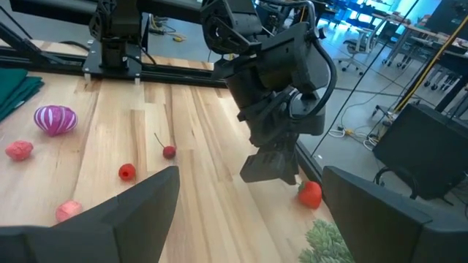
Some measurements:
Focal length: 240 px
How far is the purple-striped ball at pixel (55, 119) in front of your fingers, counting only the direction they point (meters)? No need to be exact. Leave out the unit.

0.25

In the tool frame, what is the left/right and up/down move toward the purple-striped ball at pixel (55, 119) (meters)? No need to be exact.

0.28 to the left, then 0.05 down

